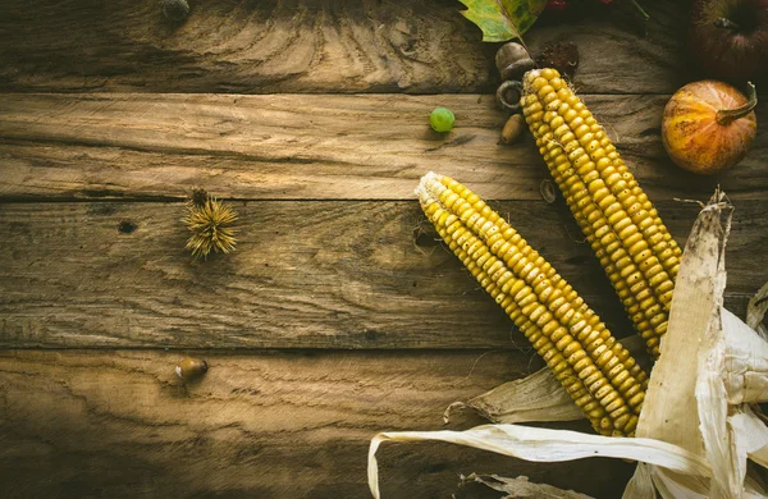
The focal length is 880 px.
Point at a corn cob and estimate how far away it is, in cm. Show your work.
Location: (606, 201)
Opposite edges: (534, 71), (664, 332)
Apparent size = √((664 - 534)² + (332 - 71)²) = 292 px
Real size ≈ 16.8 cm
Depth = focal length × real size / apparent size = 880 × 16.8 / 292 = 50.6 cm
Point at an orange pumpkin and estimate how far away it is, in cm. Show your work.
Location: (709, 126)
Opposite edges: (670, 154), (754, 94)
Apparent size = √((754 - 670)² + (154 - 94)²) = 103 px
Real size ≈ 6.2 cm
Depth = focal length × real size / apparent size = 880 × 6.2 / 103 = 53.0 cm
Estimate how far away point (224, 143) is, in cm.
55.8
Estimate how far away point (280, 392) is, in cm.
54.9
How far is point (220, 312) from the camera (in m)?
0.552
